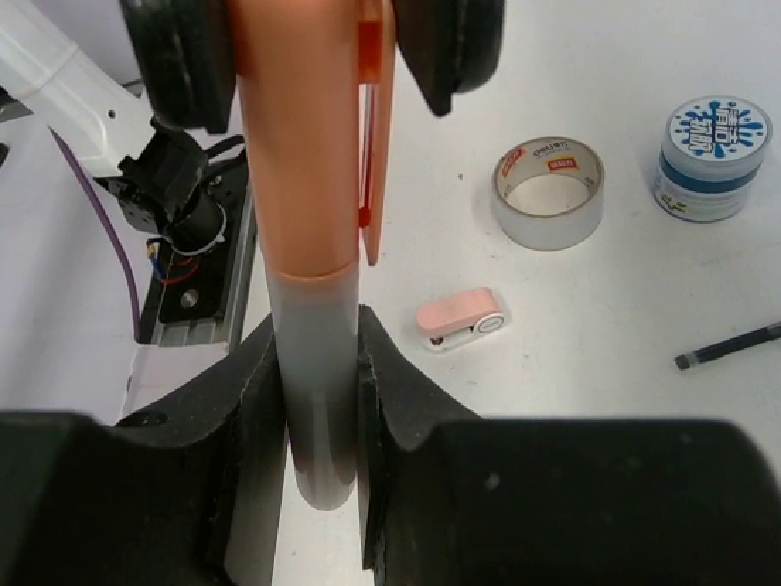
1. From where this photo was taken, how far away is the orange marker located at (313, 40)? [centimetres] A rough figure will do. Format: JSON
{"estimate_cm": 6}
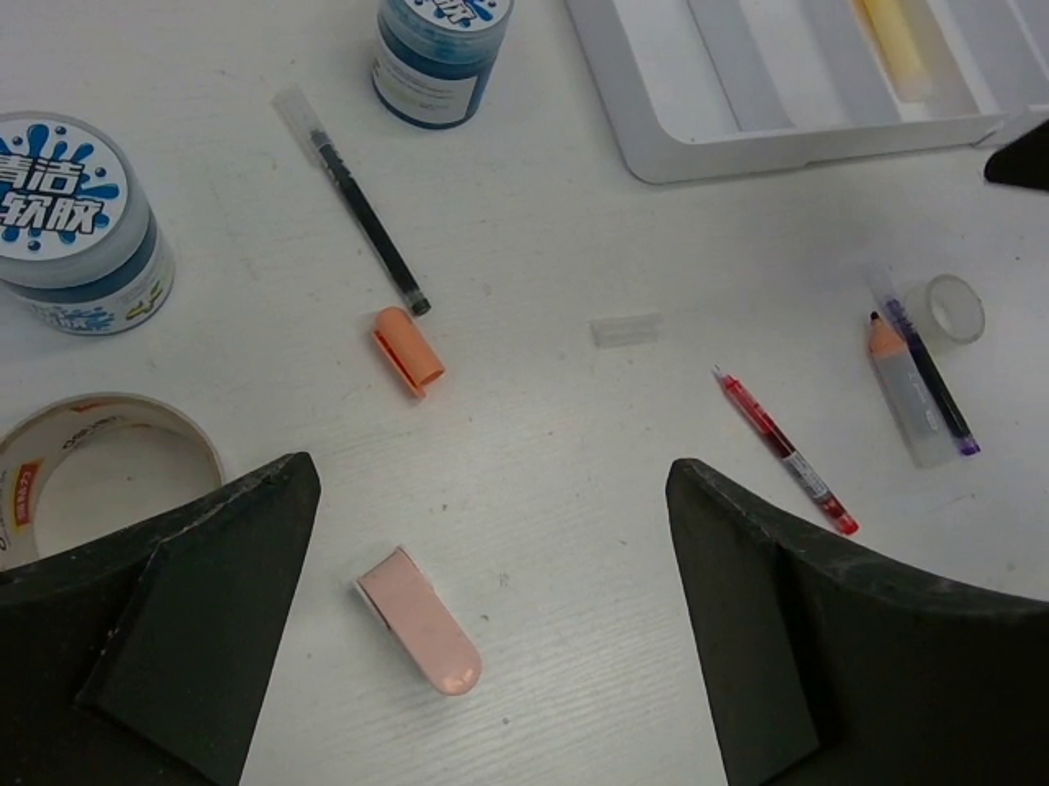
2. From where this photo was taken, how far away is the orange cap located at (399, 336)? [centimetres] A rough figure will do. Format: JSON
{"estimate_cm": 31}
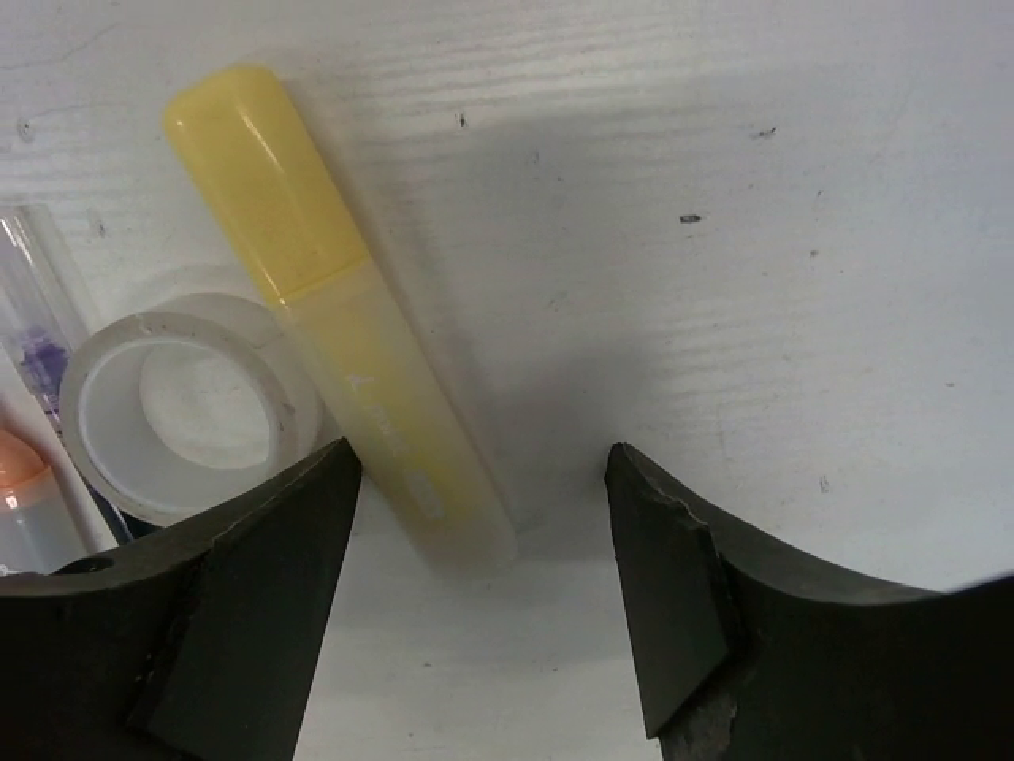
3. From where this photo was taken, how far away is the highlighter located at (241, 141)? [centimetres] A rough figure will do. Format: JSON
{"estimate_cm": 11}
